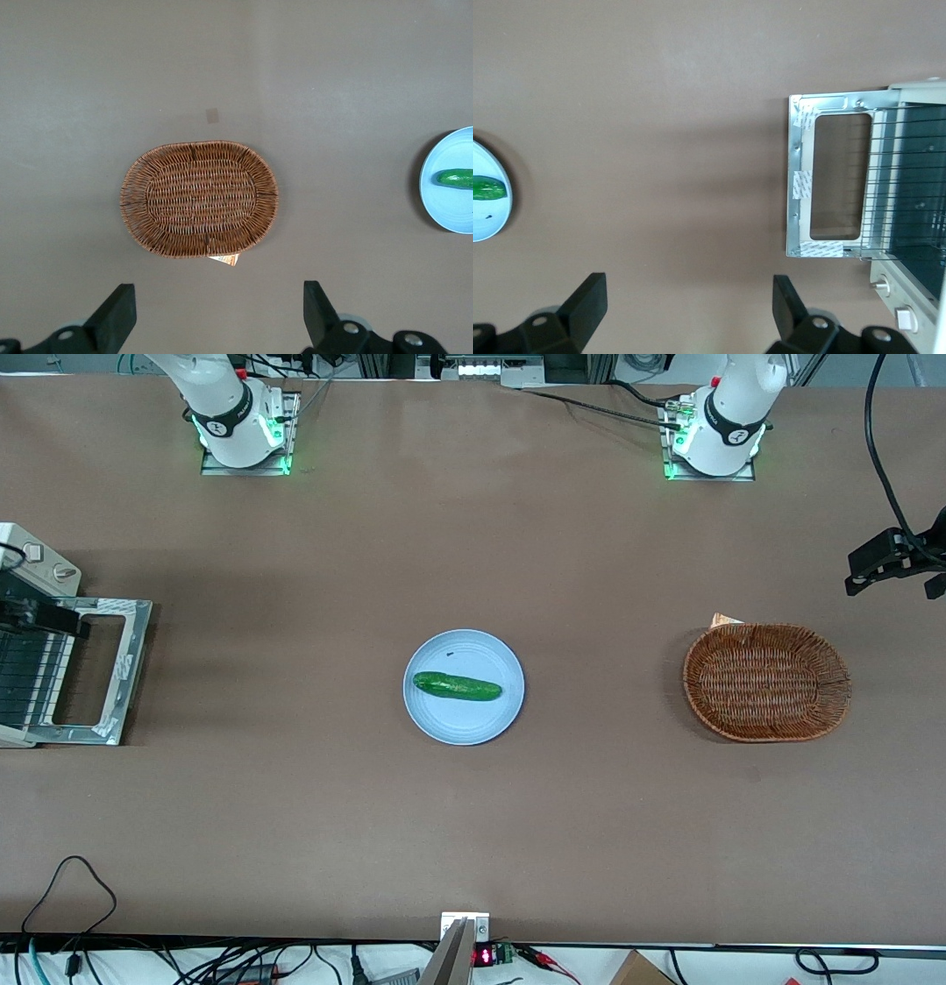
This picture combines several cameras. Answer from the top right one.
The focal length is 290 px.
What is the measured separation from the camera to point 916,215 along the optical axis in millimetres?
462

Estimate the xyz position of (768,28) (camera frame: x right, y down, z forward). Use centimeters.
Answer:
(8.7, -23.5, 44.4)

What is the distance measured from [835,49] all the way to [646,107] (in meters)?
0.322

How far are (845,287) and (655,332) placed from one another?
1.364ft

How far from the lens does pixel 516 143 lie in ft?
1.700

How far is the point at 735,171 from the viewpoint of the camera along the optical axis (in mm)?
514

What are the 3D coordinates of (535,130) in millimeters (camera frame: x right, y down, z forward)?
(-320, -85, 510)

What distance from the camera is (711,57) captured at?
0.460 metres

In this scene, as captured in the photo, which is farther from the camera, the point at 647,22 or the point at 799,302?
the point at 647,22

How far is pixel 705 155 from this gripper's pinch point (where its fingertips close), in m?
0.364

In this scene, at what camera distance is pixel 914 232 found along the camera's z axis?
46.8 cm

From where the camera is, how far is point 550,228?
0.566 metres

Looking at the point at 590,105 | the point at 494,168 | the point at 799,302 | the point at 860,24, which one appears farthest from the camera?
the point at 494,168

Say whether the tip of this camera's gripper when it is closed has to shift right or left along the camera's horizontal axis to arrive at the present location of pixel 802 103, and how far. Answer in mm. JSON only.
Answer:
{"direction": "right", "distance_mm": 148}

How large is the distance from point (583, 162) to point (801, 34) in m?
0.435

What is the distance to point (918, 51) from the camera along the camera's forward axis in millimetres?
442

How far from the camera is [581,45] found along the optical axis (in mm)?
465

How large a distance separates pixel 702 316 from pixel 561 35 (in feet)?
1.949

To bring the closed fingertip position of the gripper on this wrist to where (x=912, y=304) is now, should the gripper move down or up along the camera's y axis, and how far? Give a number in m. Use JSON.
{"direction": "down", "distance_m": 0.119}

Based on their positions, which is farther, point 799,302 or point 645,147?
point 645,147

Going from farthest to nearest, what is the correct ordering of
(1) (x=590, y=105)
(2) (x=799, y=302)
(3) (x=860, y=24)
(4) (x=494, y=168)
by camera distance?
(4) (x=494, y=168), (1) (x=590, y=105), (3) (x=860, y=24), (2) (x=799, y=302)

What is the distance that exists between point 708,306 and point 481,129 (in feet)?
1.819

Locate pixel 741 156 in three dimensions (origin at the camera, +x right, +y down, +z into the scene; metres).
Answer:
(0.051, -0.037, 0.505)

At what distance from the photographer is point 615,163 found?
1.706ft

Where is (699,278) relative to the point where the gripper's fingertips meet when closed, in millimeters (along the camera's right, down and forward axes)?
(-17, 154, 425)

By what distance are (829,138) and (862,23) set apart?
0.181 meters

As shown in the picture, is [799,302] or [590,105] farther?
[590,105]
